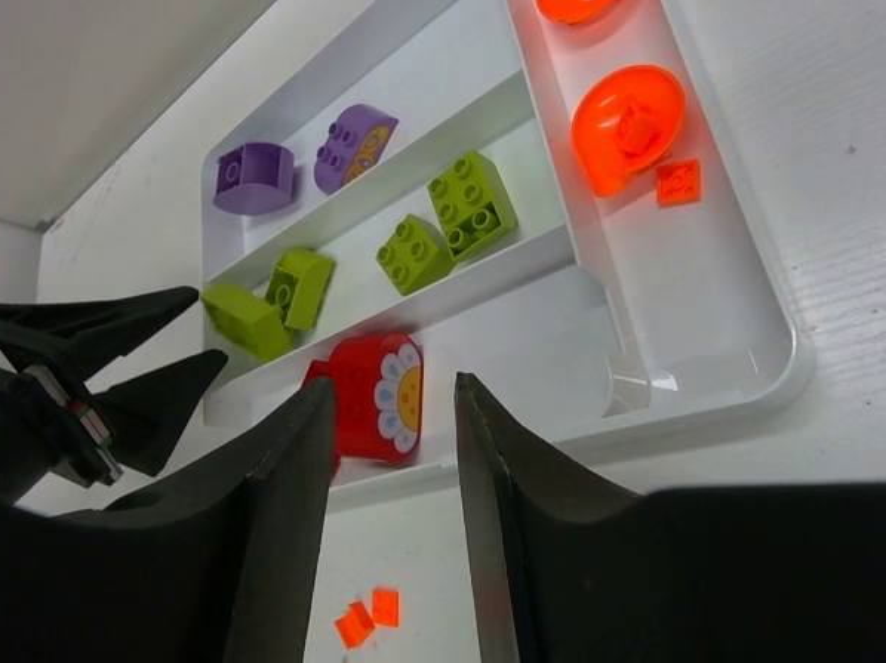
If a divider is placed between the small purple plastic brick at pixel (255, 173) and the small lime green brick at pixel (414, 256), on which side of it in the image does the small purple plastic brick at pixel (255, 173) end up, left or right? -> Left.
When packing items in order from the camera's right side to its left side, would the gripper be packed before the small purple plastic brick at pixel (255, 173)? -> Yes.
